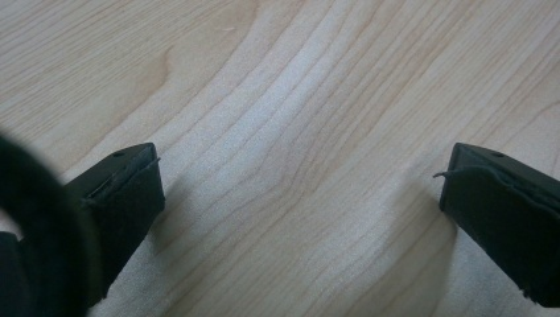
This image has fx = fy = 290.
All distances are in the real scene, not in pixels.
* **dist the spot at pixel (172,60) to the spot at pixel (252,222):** 7.6cm
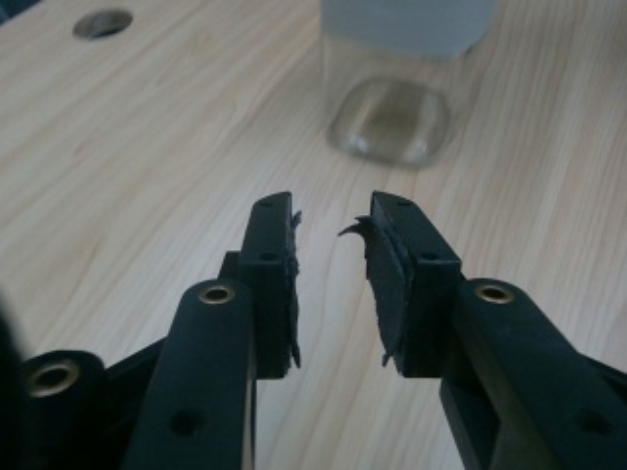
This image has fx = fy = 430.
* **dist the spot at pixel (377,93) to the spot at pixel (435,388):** 18.5cm
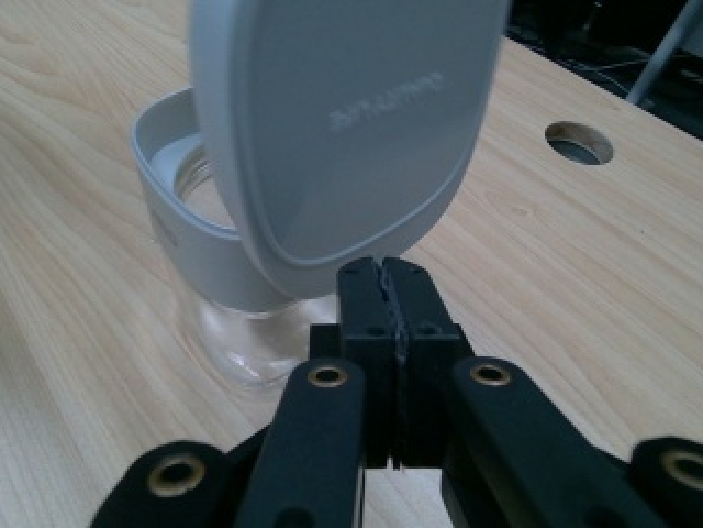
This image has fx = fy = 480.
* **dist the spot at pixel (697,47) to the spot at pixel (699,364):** 160.0cm
